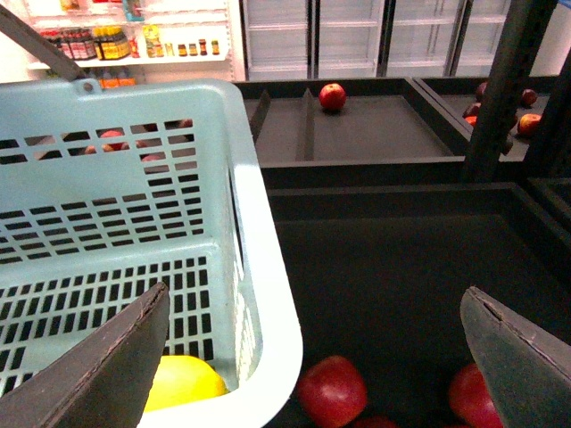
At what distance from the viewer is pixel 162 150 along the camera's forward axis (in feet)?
1.099

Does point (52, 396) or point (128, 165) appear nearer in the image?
point (52, 396)

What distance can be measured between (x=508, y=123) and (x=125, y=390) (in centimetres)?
80.8

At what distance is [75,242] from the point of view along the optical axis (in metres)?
0.381

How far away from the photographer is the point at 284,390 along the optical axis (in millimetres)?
128

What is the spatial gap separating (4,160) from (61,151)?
5.2cm

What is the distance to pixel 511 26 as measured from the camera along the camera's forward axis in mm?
595

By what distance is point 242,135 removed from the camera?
25.7cm

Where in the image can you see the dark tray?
(401, 268)

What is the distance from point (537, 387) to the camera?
0.242ft

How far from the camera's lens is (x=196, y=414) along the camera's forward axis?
0.119 meters

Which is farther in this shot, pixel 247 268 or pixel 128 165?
pixel 128 165

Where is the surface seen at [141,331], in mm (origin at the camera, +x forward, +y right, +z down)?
(81, -33, 26)

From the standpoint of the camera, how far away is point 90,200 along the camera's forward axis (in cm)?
35.5

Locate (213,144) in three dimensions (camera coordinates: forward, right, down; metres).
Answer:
(0.334, -0.068, -0.069)

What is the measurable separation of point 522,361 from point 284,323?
0.092m

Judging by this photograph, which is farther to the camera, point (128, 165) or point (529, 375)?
point (128, 165)

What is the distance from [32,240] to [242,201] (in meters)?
0.290
